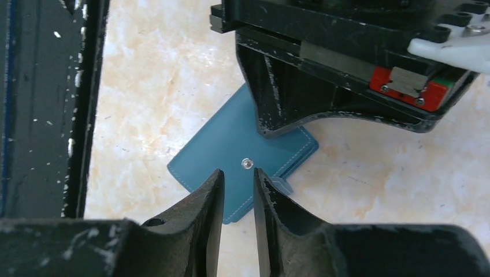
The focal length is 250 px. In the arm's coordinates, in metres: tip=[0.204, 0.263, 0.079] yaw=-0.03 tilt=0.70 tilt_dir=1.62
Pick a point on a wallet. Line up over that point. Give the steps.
Wallet: at (229, 147)
Going straight down, the gripper lands at: (244, 154)
Gap right in the image: about -0.012 m
Gap up in the image: about 0.005 m
Image right, in the arm's axes = (cos(yaw), sin(yaw)) = (cos(-0.03), sin(-0.03)) = (1.000, -0.030)
Image up, in the arm's axes = (-sin(yaw), cos(yaw)) = (0.030, 1.000)
Move = gap right * image right + gap up * image up = -0.012 * (1.000, -0.030) + 0.005 * (0.030, 1.000) = (-0.012, 0.005) m
Target = tip + move = (0.204, 0.263) + (-0.012, 0.005) = (0.192, 0.268) m
Distance to move = sqrt((-0.012)^2 + 0.005^2) = 0.013 m
Lined up before the move (within 0.02 m)? 0.013 < 0.02, so yes
